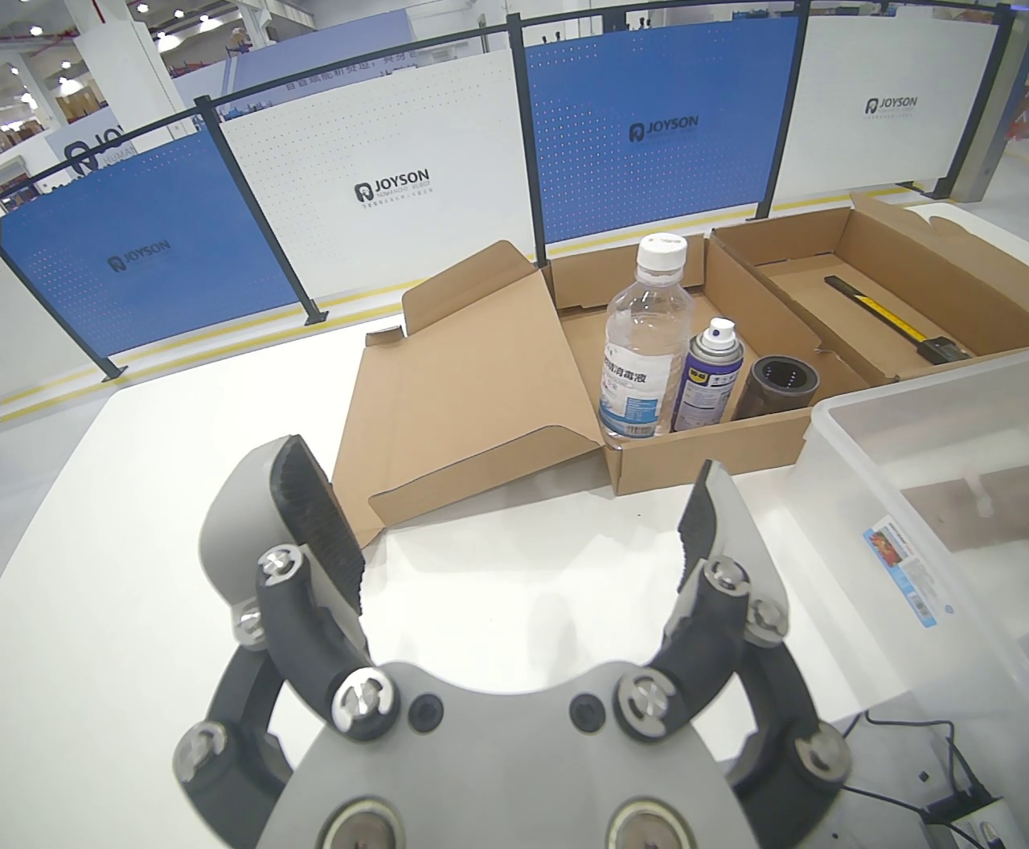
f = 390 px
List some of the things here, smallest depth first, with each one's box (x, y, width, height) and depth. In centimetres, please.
1. clear plastic bottle: [600, 233, 94, 210]; 26.9 cm
2. blue spray can: [672, 318, 72, 114]; 29.6 cm
3. dark brown cylinder: [733, 355, 87, 65]; 31.9 cm
4. brown cardboard box: [333, 237, 534, 309]; 39.7 cm
5. blue barrier panel: [527, 17, 270, 226]; 196.8 cm
6. blue barrier panel: [0, 131, 297, 225]; 200.4 cm
7. white barrier panel: [223, 51, 310, 246]; 200.5 cm

